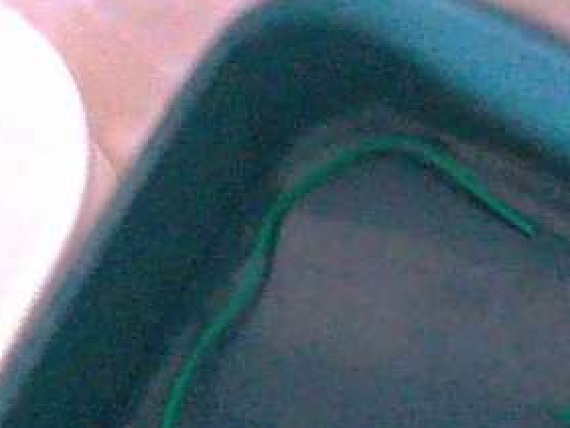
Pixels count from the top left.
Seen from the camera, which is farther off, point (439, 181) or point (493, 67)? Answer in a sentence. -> Point (439, 181) is further away.
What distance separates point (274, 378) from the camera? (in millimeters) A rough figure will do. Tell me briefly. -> Around 249 millimetres.
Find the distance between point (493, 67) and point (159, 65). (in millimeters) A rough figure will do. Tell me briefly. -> Best guess: 122 millimetres.
